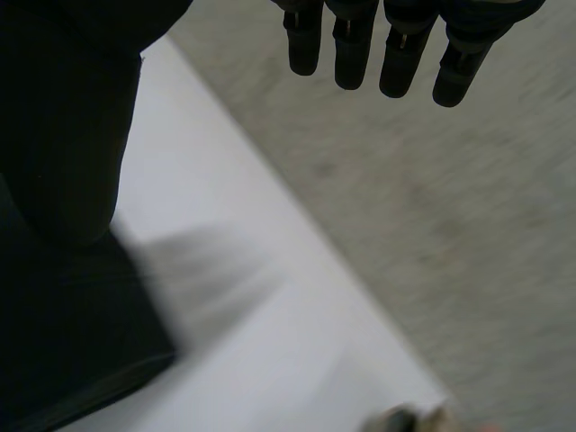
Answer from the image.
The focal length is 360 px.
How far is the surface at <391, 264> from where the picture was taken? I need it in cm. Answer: 54.8 cm.
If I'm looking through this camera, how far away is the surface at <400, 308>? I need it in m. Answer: 0.551 m.
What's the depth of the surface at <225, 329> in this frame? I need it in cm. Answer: 25.9 cm.
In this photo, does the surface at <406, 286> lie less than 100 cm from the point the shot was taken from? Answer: Yes.
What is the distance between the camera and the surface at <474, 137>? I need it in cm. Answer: 48.6 cm.
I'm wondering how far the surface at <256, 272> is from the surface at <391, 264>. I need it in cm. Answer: 28.2 cm.
